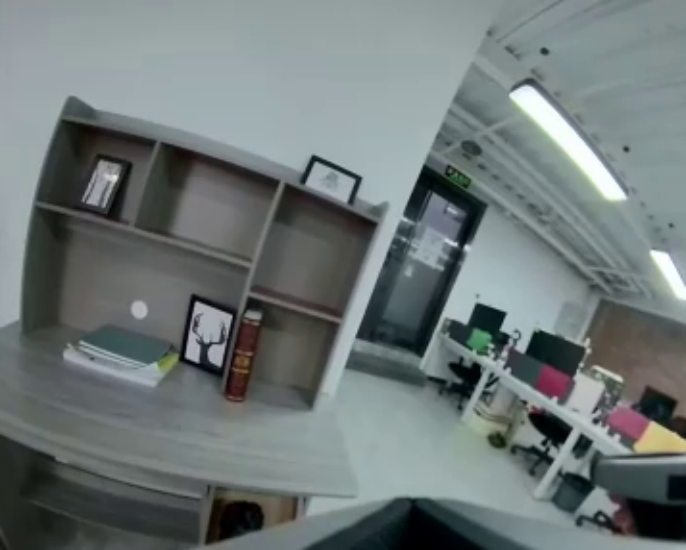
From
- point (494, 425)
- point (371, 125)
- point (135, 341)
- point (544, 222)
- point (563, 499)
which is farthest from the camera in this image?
point (544, 222)

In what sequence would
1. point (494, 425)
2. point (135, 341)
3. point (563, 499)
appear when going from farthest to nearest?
point (494, 425), point (563, 499), point (135, 341)

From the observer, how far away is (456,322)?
3641mm

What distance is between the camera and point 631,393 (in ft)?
9.871

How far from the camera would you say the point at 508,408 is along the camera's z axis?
2674mm

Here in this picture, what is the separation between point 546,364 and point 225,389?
8.699 ft

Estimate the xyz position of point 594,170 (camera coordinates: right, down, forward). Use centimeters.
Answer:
(172.6, -88.2, 165.7)

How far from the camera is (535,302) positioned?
4.167m

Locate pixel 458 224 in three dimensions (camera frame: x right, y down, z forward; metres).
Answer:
(1.587, -0.772, 3.982)

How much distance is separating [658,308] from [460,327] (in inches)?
146.67

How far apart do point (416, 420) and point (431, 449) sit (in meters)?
0.503

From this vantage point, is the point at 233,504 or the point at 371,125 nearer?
the point at 233,504

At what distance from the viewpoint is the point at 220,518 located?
17.25 inches

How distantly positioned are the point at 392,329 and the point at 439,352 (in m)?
0.748

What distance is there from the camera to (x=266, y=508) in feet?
1.621

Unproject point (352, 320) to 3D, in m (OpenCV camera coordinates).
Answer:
(0.029, 0.143, 0.933)

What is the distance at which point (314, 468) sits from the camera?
0.536 metres

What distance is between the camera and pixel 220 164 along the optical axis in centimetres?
75.9

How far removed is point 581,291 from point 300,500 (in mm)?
5883

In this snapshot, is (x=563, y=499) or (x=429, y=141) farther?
(x=563, y=499)

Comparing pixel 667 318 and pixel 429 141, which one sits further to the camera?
pixel 667 318

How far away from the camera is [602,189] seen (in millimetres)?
1779

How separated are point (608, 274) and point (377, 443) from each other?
4.890m
